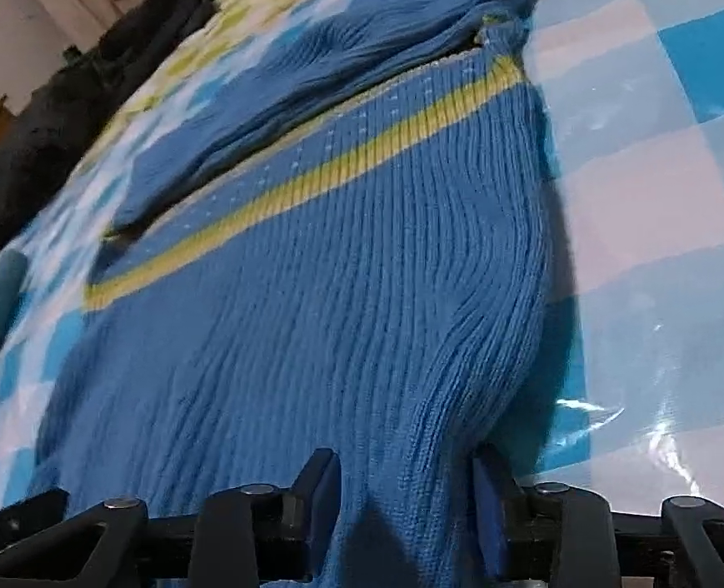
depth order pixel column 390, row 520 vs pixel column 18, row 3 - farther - pixel column 18, row 3
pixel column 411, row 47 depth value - 329 mm
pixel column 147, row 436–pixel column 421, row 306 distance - 145 mm
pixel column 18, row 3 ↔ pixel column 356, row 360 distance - 2843 mm
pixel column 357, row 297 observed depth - 232 mm
